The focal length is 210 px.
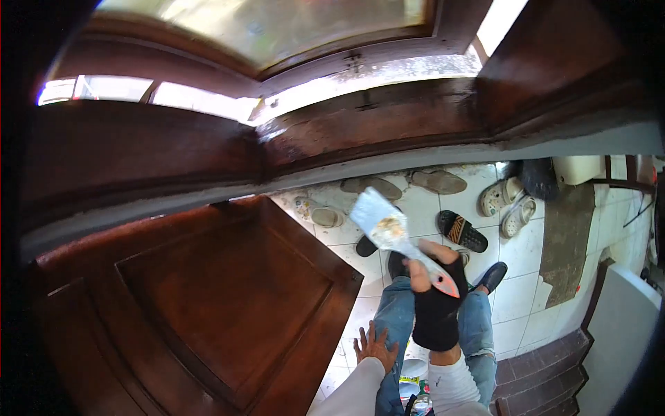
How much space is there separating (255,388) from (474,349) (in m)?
0.631

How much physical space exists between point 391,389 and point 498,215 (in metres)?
0.852

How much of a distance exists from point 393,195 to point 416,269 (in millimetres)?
667

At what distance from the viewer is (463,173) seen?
0.831 meters

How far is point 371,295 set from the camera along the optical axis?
3.482 feet

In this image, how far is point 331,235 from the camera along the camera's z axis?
3.386 feet

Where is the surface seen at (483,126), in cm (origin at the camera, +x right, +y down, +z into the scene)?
(20.2, -13.7, 24.4)

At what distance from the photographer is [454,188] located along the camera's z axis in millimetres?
819

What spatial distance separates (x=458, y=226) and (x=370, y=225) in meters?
0.658

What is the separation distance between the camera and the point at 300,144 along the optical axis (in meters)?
0.325

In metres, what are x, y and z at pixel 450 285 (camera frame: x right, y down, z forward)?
(0.132, 0.084, 0.238)

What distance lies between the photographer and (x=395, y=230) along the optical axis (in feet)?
0.981

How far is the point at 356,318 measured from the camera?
109.2 cm

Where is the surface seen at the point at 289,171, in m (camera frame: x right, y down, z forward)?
(-0.100, -0.086, 0.362)

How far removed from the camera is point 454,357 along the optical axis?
0.876 feet

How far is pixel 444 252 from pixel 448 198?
707 millimetres

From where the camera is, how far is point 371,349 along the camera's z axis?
519 millimetres
